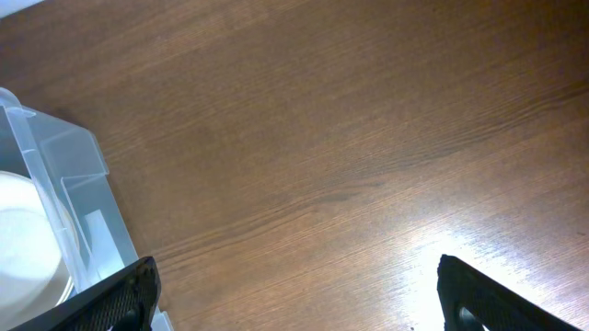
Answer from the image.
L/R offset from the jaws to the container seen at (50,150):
25.2 centimeters to the left
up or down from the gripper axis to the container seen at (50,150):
down
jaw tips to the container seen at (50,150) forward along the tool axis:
21.1 centimeters
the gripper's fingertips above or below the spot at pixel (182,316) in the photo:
above
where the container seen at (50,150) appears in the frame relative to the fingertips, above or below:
above
